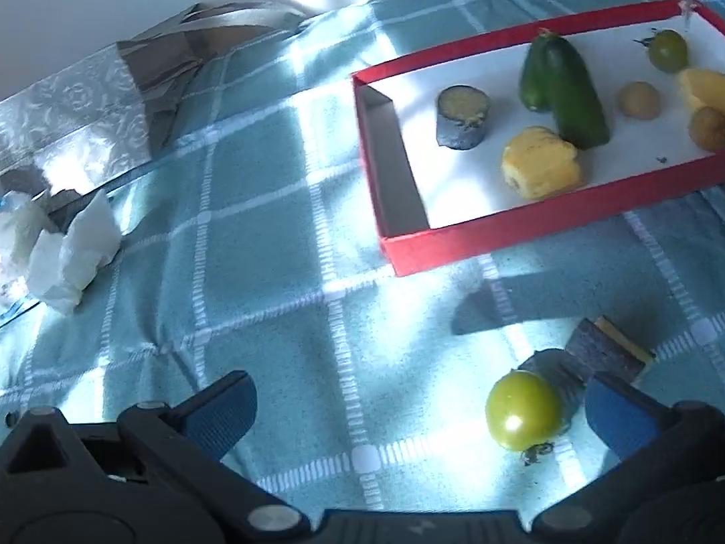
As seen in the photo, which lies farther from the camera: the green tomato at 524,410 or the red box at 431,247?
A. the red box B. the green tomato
A.
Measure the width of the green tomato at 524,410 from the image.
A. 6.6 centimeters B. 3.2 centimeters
B.
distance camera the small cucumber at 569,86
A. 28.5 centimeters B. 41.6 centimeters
A.
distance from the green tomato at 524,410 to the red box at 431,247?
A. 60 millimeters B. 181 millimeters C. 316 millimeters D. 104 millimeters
D.
